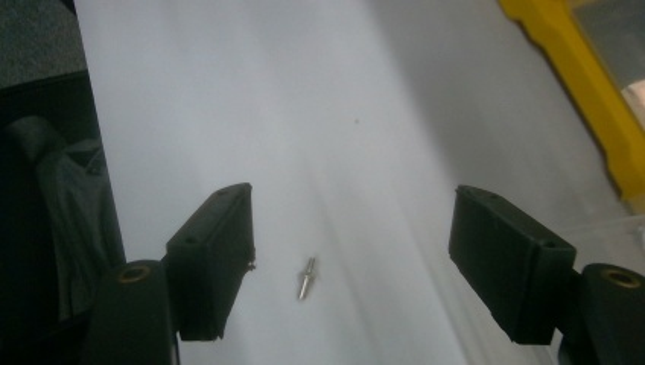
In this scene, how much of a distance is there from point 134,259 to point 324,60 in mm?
156

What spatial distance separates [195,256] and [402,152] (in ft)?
0.487

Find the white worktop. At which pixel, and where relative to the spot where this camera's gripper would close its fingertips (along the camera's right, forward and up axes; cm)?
(251, 114), offset (-4.9, 8.0, 4.8)

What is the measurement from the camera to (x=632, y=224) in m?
0.190

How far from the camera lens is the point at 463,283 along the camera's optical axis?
0.176m

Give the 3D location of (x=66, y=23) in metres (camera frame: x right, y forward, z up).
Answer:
(-0.612, 0.787, 0.385)

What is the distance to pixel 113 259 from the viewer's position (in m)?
0.243

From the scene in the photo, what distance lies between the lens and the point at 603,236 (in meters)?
0.187

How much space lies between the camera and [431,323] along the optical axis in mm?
170

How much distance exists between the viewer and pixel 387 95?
20.1 centimetres

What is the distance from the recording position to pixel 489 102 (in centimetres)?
20.5

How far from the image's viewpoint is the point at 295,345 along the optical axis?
0.163 m

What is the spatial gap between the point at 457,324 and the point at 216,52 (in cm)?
20.7

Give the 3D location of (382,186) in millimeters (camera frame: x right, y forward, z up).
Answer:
(35, 186, -2)

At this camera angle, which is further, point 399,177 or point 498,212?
point 399,177

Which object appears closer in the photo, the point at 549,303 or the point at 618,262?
the point at 549,303

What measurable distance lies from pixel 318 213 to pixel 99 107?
0.140 metres

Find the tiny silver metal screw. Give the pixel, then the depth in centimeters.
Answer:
(306, 277), 16.9 centimeters

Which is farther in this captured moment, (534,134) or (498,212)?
(534,134)
